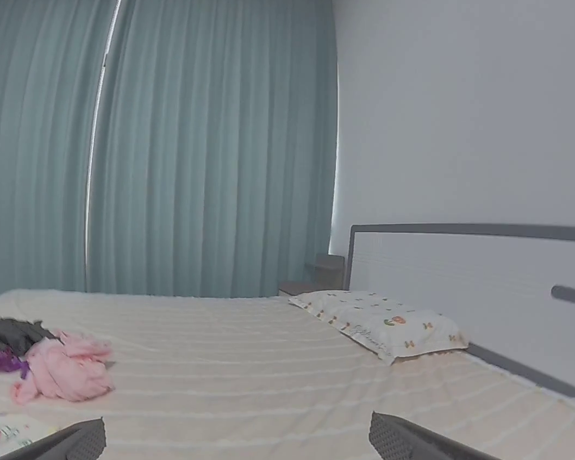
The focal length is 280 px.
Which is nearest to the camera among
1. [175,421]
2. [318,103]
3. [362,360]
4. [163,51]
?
[175,421]

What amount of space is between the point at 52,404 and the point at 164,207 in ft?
4.711

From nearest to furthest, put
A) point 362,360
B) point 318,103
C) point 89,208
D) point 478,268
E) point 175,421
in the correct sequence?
point 175,421 → point 362,360 → point 478,268 → point 89,208 → point 318,103

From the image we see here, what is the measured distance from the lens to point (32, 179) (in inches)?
52.26

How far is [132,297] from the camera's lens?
4.091 feet

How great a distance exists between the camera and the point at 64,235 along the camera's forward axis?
1.401 m

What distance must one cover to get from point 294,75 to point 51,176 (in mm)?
1777

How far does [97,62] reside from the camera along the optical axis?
1.478 m

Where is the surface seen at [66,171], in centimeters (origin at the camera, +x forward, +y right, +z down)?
(141.1, -133.1, -42.5)

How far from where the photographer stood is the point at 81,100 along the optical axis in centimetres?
144.5

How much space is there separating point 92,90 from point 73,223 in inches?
34.35

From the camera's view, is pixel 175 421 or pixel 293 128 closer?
pixel 175 421

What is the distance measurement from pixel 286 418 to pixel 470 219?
979 mm

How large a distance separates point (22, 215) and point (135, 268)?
2.772ft

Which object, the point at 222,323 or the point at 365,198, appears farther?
the point at 365,198

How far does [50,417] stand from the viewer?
30.3 cm

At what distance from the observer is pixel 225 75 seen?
1.802 meters

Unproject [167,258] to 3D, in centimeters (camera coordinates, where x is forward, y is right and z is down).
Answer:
(165.1, -75.0, 16.5)

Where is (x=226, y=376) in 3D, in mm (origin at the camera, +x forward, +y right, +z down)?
(586, -134, 339)

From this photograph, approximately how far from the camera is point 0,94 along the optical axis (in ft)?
4.034

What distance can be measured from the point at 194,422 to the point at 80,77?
206.3 cm

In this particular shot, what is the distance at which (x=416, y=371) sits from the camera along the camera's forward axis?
69.9 centimetres

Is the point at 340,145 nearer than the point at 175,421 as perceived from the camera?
No
